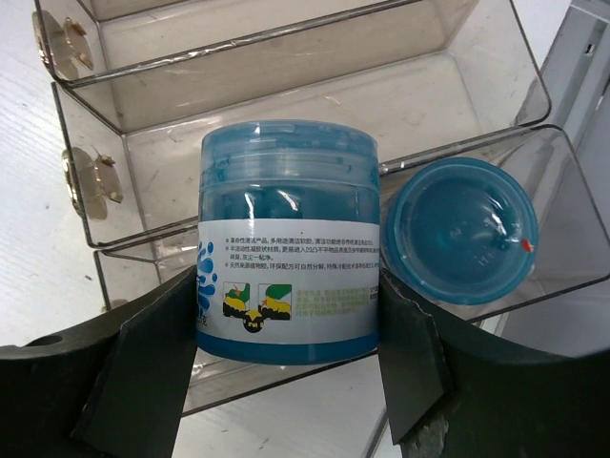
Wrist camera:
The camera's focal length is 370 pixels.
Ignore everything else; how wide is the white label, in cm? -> About 3.4 cm
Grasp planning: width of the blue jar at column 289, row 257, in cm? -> About 5.7 cm
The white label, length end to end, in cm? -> About 5.8 cm
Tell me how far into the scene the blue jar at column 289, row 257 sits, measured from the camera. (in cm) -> About 10.5 cm
